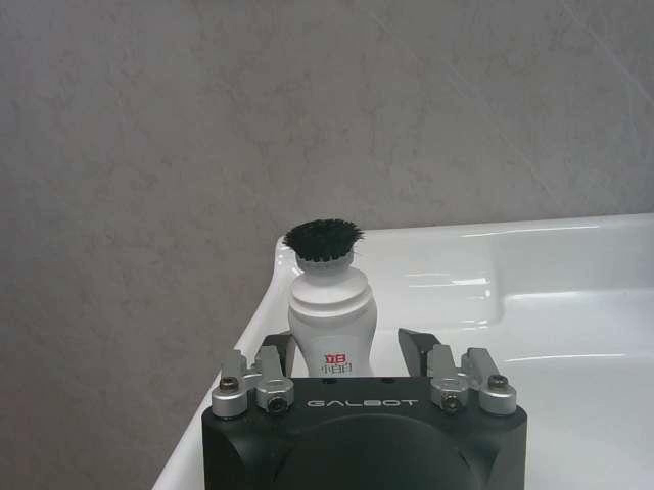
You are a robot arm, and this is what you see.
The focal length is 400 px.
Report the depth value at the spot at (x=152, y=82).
381mm

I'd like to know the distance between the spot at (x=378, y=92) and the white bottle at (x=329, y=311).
258mm

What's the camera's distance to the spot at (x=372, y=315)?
185mm

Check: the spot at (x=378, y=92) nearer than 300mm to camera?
No

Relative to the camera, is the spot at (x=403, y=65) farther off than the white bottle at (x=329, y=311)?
Yes

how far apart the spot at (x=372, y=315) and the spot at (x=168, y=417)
488mm

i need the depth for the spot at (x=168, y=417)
556mm

